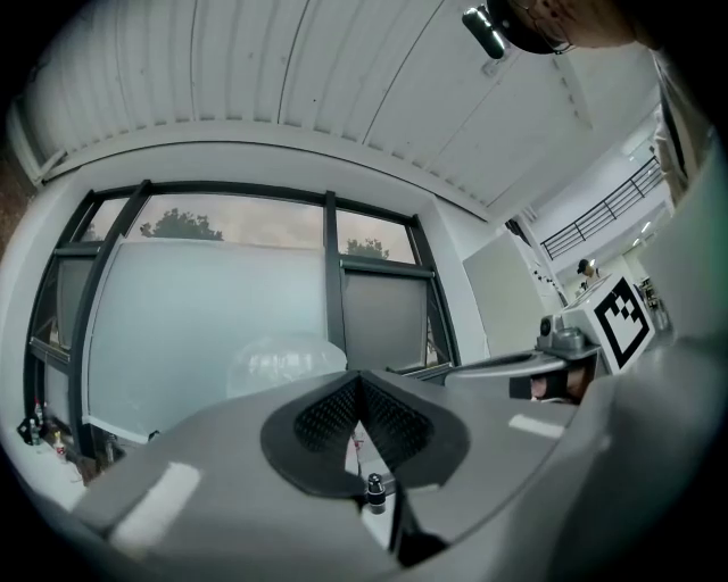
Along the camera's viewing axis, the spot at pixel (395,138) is one hundred twenty-two centimetres out.
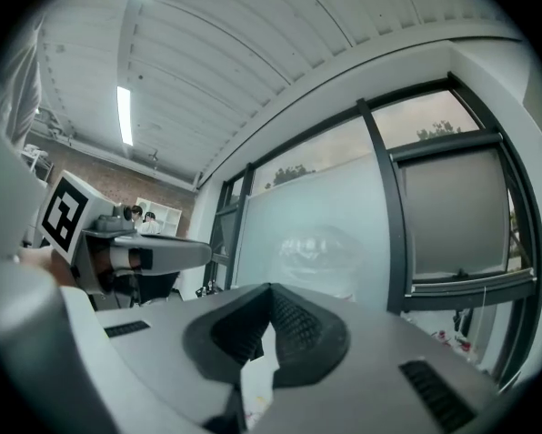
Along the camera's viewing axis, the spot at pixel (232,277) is one hundred sixty-eight centimetres out.
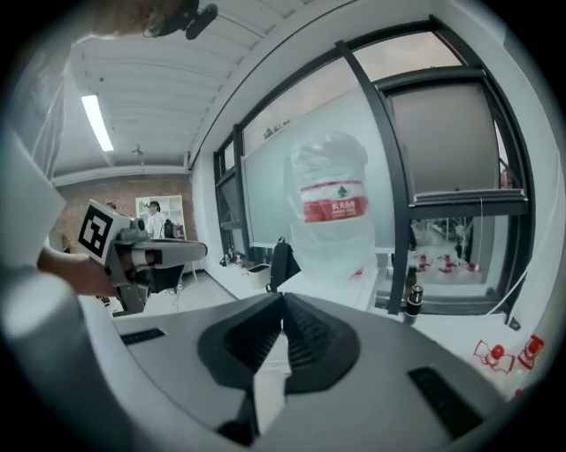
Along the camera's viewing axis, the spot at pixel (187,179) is two hundred seventy-eight centimetres out.
